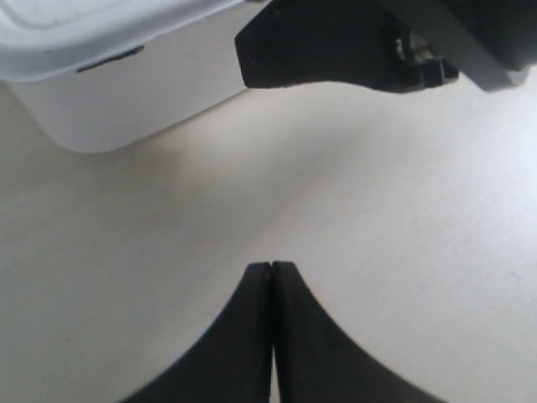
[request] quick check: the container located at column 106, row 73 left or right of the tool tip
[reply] left
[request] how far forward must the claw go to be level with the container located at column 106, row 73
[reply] around 3.3 cm
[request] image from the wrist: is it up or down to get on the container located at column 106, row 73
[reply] up
